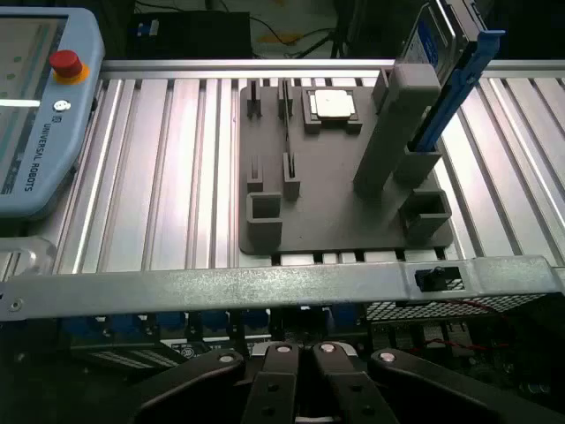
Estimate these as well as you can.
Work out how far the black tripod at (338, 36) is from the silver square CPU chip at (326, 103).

approximately 100.8 cm

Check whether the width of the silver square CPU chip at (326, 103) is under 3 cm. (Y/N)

N

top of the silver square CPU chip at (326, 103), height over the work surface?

approximately 2.3 cm

